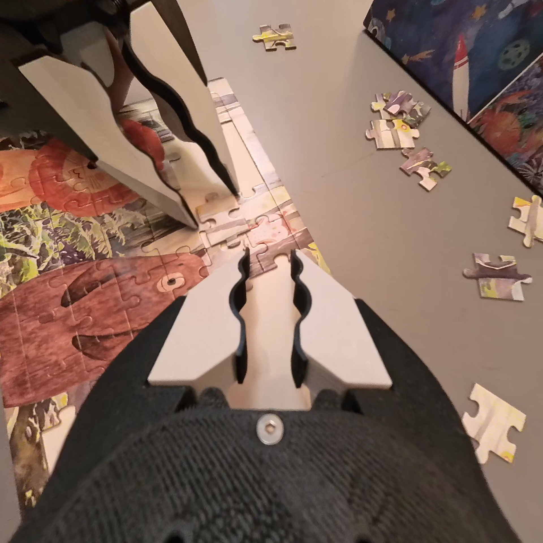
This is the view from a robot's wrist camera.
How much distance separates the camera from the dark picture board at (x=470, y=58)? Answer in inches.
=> 7.4
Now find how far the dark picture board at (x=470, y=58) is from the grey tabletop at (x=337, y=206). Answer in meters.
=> 0.167
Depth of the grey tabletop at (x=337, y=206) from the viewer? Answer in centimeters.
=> 18.1
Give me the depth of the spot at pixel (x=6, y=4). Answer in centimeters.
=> 9.1
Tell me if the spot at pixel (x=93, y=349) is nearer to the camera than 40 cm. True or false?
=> true
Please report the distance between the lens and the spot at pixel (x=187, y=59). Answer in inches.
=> 5.1
